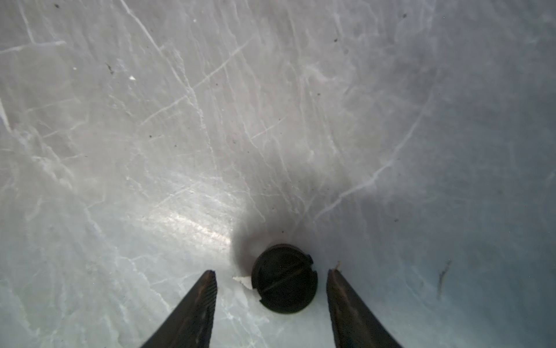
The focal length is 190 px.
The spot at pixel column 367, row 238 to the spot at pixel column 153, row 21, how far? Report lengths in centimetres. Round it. 16 centimetres.
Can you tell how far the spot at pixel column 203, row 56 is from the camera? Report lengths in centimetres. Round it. 11 centimetres.
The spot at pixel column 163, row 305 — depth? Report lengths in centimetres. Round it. 12 centimetres.
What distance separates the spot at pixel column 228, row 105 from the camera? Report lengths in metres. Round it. 0.11 metres.
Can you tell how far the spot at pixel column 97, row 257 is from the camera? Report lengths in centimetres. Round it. 12 centimetres.
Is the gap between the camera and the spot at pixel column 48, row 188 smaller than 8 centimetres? No.
